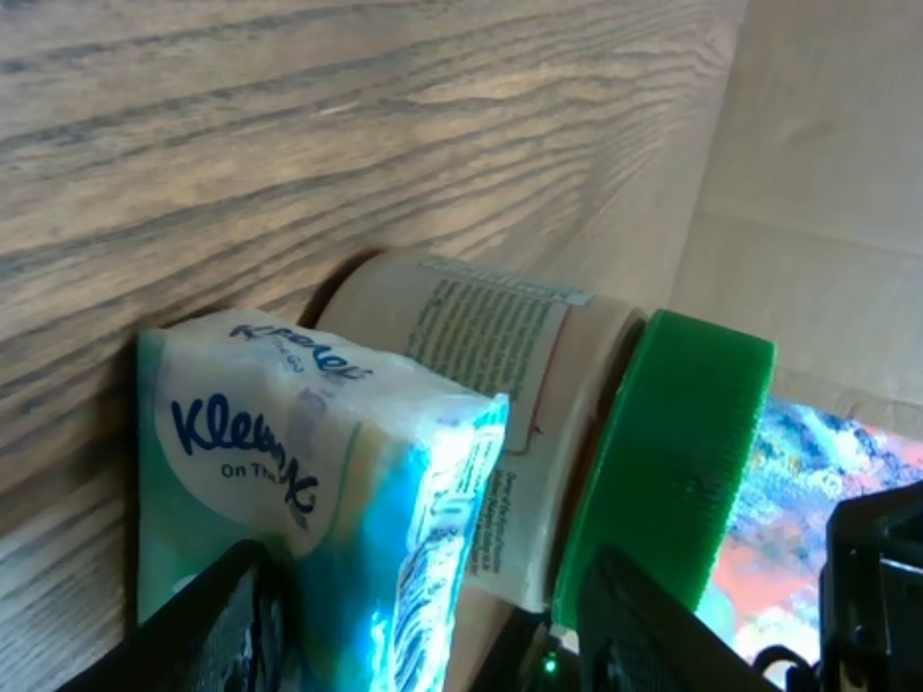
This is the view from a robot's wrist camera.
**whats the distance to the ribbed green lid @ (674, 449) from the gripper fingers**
Around 1.8in

